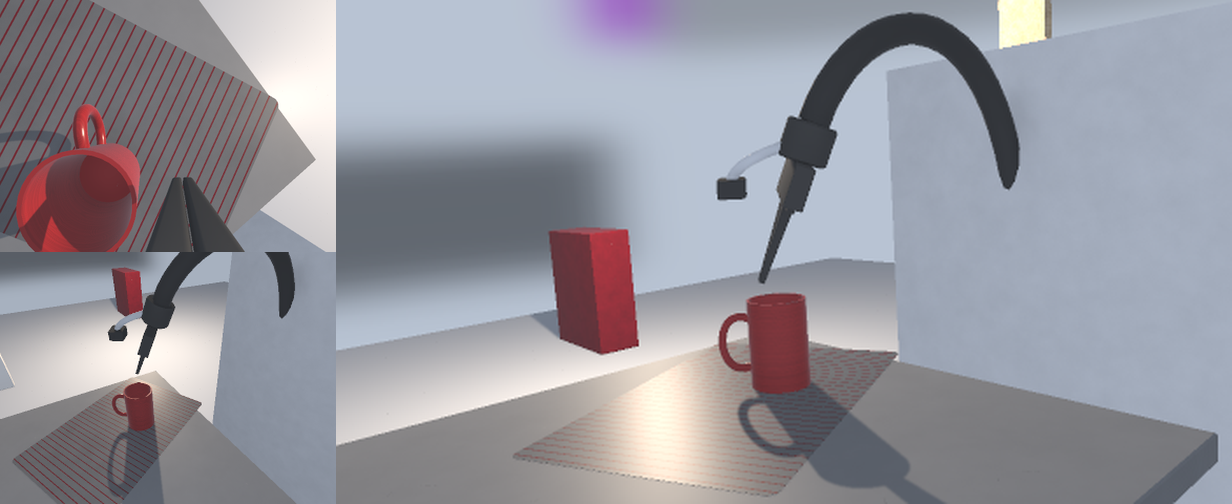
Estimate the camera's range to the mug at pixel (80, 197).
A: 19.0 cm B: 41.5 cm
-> A
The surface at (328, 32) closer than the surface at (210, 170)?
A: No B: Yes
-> A
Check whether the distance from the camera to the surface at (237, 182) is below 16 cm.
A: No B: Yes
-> A
